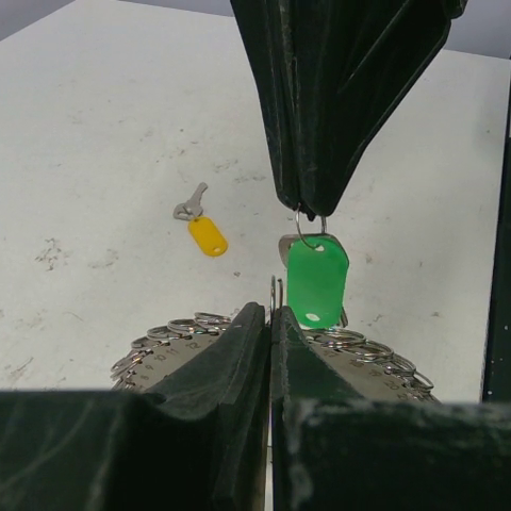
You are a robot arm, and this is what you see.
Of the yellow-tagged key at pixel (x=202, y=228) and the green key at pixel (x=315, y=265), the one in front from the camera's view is the green key.
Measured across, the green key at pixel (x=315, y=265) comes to 0.021 m.
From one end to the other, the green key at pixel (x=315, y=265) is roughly 0.034 m.
